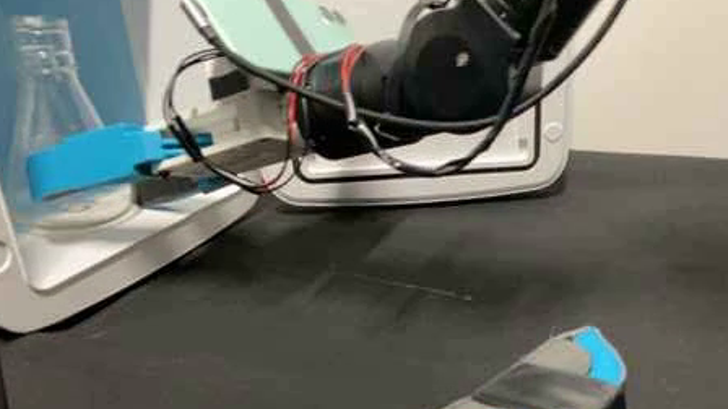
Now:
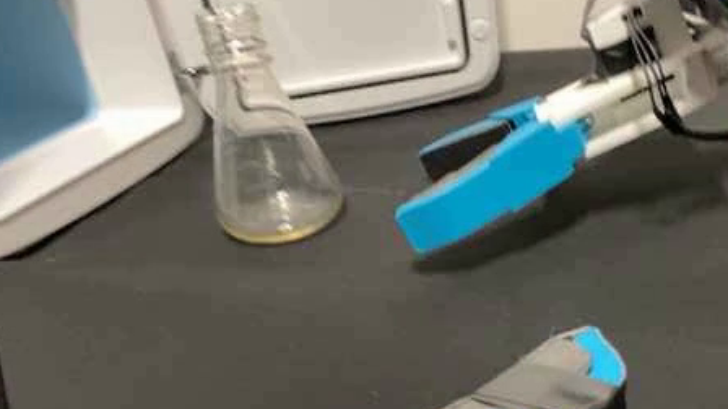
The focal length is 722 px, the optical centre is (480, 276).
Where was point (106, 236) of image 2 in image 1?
[154, 314]
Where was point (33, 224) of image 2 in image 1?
[79, 295]
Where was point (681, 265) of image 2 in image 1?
out of view
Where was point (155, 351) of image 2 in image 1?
out of view
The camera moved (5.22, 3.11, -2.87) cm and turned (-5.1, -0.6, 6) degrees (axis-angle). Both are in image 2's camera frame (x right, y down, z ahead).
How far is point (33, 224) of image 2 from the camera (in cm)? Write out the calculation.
Match in image 1: (79, 295)
Lens distortion: too large to triangulate
Estimated depth: about 48.9 cm
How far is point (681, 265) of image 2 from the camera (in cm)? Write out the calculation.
Match in image 1: out of view, so can't triangulate
Estimated depth: about 38.0 cm
